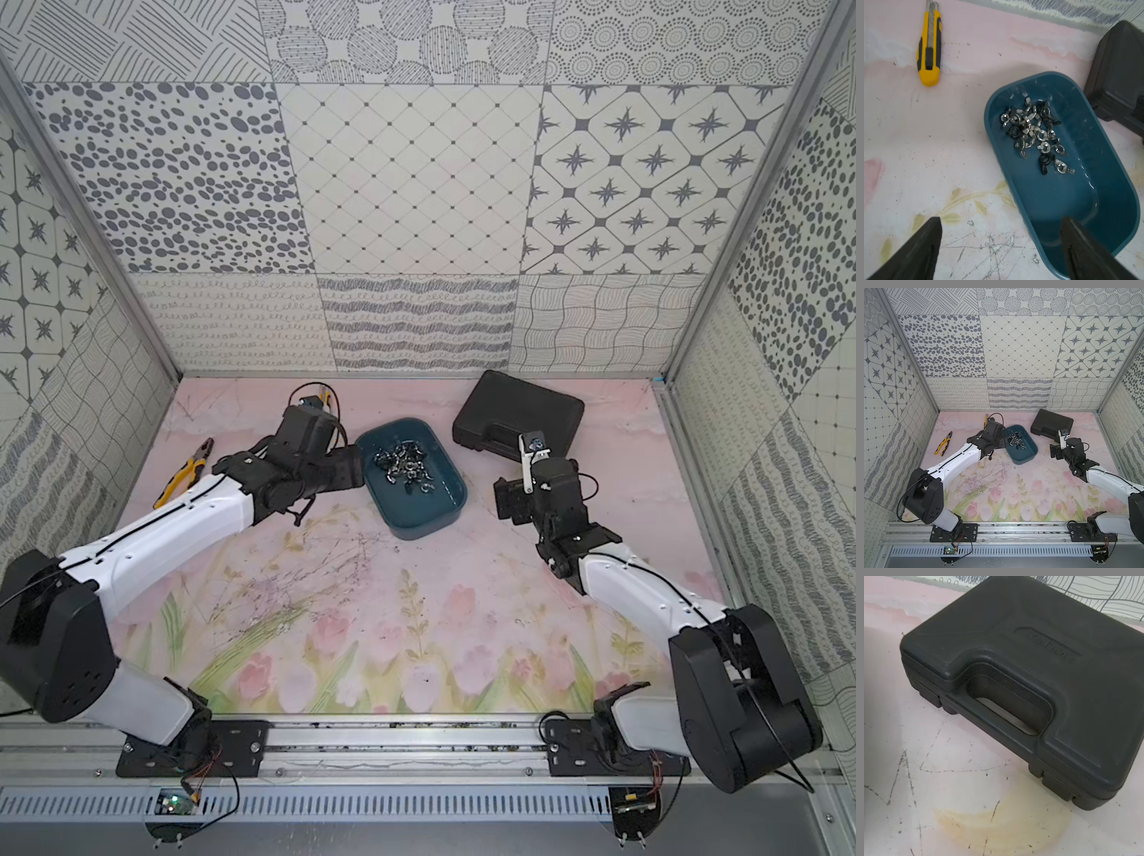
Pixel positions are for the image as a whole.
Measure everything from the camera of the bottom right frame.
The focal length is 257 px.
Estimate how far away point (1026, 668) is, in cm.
23.5
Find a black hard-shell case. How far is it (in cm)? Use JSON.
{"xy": [1038, 673], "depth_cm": 23.3}
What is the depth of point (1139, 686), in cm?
23.6
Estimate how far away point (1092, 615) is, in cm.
28.5
